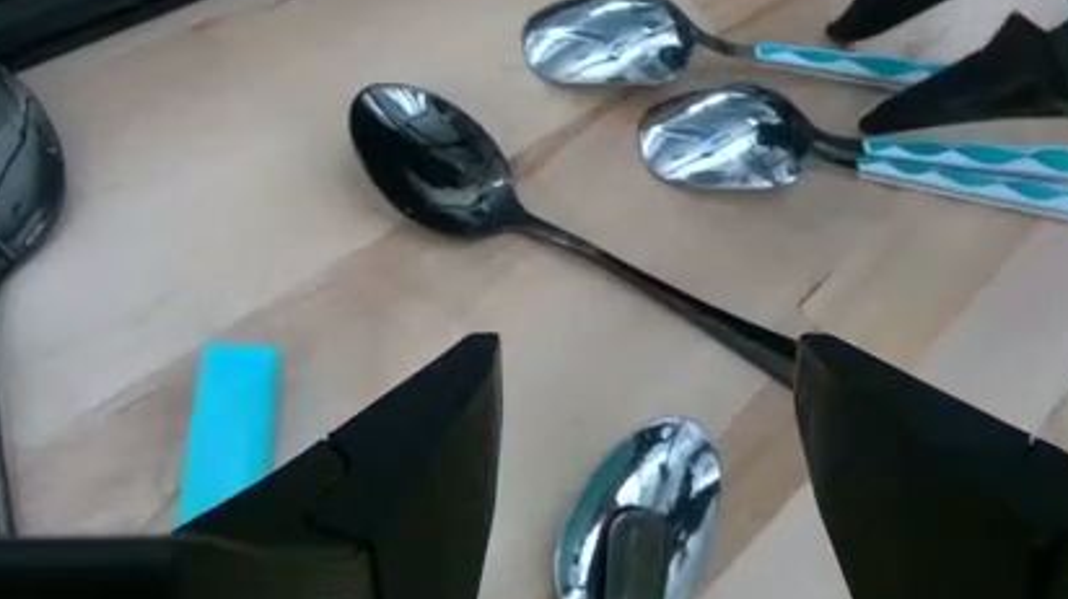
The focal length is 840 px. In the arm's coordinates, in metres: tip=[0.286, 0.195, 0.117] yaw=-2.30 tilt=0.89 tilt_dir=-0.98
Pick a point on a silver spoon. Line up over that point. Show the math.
Silver spoon: at (638, 493)
Going straight down, the gripper lands at: (478, 524)
Gap right in the image ≈ 0.036 m
Gap up in the image ≈ 0.006 m
Image right, in the arm's axes = (cos(yaw), sin(yaw)) = (cos(-2.30), sin(-2.30)) = (-0.666, -0.746)
Image up, in the arm's axes = (-sin(yaw), cos(yaw)) = (0.746, -0.666)
Move = gap right × image right + gap up × image up = 0.036 × (-0.666, -0.746) + 0.006 × (0.746, -0.666) = (-0.019, -0.031) m
Target = tip + move = (0.286, 0.195) + (-0.019, -0.031) = (0.267, 0.164) m
Length of the move = √((-0.019)² + (-0.031)²) = 0.036 m
Lined up to begin with (within 0.02 m)? 0.036 ≥ 0.02, so no
